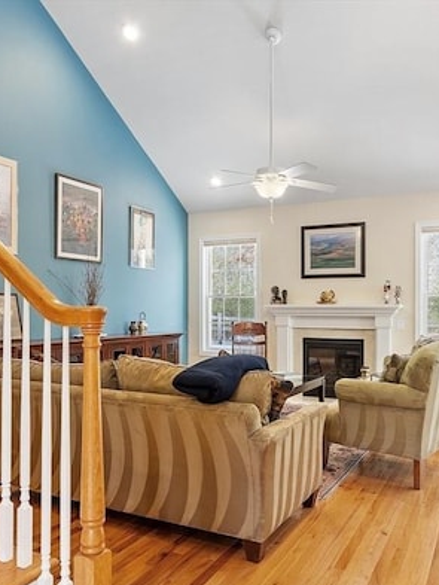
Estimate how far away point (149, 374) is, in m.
2.736
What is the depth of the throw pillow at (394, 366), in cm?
364.3
